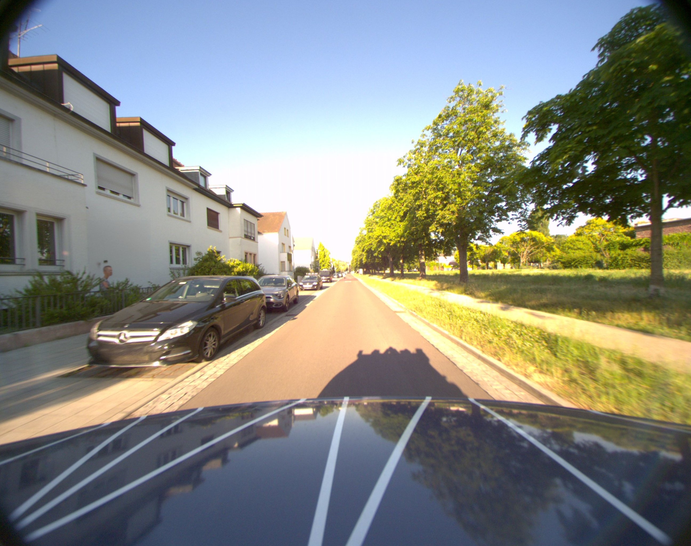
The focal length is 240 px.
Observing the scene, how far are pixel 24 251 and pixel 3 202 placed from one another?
4.30 feet

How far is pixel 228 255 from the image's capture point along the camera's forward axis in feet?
67.2

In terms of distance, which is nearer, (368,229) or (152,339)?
(152,339)

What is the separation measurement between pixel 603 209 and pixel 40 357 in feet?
54.4

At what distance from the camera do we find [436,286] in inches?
705

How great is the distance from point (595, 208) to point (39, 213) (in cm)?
1795

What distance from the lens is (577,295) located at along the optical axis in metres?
9.12

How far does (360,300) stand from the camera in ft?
45.1

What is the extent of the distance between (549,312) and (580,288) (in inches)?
244

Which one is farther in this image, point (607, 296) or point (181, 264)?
point (181, 264)

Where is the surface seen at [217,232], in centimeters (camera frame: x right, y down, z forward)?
(-1000, -332, 1877)

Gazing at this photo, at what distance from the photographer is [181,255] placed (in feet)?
49.1

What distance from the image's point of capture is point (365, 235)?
47001 mm

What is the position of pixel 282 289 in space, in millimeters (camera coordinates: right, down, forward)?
(-2827, 606, 10734)

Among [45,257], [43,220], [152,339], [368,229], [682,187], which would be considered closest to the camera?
[152,339]

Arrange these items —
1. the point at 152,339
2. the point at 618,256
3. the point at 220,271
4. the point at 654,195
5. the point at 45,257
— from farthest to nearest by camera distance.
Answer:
the point at 618,256, the point at 220,271, the point at 45,257, the point at 654,195, the point at 152,339

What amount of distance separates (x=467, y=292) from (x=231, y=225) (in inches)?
734

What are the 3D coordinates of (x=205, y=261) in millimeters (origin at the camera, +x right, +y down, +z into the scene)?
(-8205, -818, 14041)

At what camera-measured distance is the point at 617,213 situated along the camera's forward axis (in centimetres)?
787

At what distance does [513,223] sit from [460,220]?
3822 millimetres

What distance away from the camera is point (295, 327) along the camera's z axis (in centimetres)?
784

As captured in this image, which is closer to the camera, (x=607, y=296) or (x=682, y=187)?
(x=682, y=187)

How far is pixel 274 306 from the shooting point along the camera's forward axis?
9.60 m
